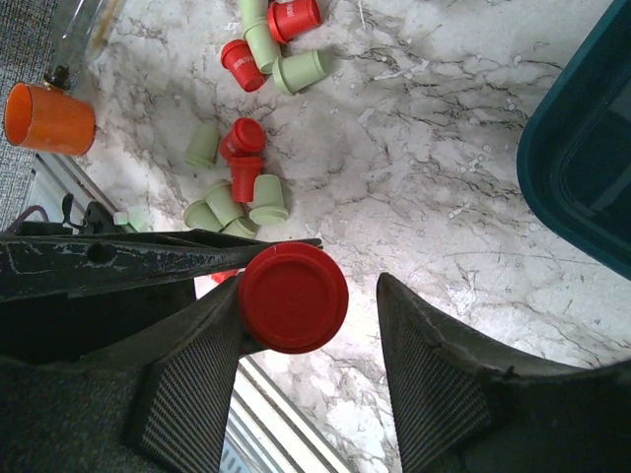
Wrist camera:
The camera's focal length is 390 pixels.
depth reading for pixel (519, 201): 27.1 cm
depth of pixel (534, 252): 26.5 cm
farther of pixel (589, 70) and pixel (71, 205): pixel (71, 205)
which nearer pixel (424, 385) vs pixel (40, 402): pixel (40, 402)
camera depth of pixel (525, 87): 26.9 cm
